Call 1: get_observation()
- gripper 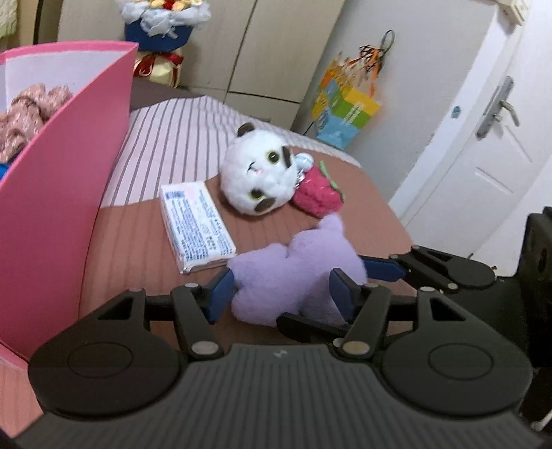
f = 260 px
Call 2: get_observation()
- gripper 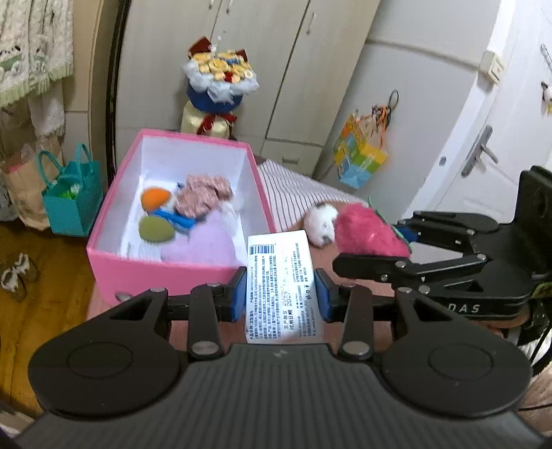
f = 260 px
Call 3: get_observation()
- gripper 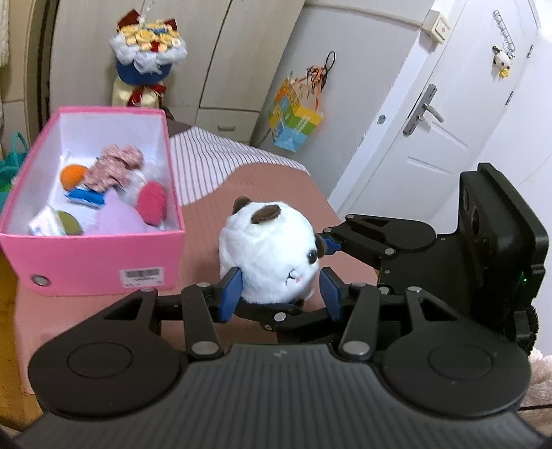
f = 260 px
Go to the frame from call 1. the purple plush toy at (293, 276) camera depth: 15.2 cm
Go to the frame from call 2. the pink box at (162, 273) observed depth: 21.8 cm
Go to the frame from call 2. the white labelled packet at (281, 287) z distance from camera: 13.5 cm
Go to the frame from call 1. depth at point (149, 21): 41.5 cm
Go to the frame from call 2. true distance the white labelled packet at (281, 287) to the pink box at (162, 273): 13.8 cm
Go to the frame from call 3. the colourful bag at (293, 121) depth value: 88.7 cm
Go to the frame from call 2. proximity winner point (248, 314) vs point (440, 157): Point (248, 314)
